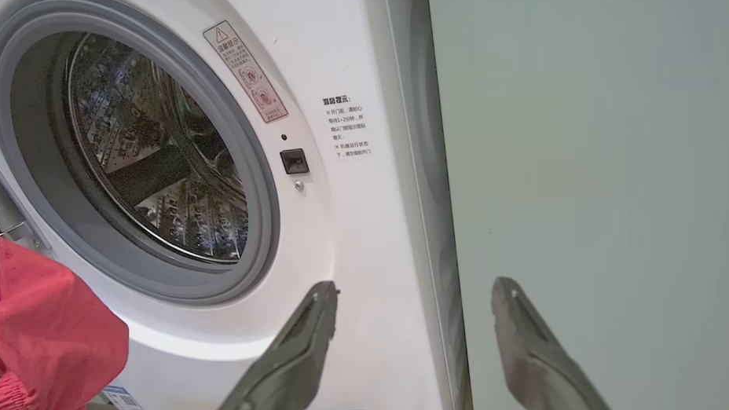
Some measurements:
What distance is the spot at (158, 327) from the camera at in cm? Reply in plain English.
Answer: From the viewpoint of this photo, the spot at (158, 327) is 54.5 centimetres away.
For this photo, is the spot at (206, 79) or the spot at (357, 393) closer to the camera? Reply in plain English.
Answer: When the spot at (206, 79) and the spot at (357, 393) are compared by distance to the camera, the closer is the spot at (206, 79).
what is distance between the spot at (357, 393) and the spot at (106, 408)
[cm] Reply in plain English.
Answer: A string stretched from the spot at (357, 393) to the spot at (106, 408) would measure 65.5 centimetres.
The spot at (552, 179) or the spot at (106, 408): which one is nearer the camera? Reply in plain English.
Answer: Looking at the spot at (552, 179) and the spot at (106, 408), the camera sits closer to the spot at (552, 179).
